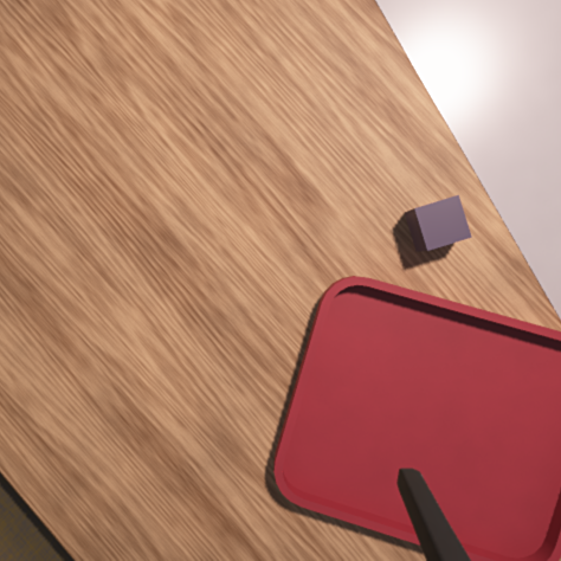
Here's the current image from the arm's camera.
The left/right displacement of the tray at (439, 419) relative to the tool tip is 15 cm to the right.
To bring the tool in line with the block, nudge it right.
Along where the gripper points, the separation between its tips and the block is 21 cm.
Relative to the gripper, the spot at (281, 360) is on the right.
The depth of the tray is 34 cm.
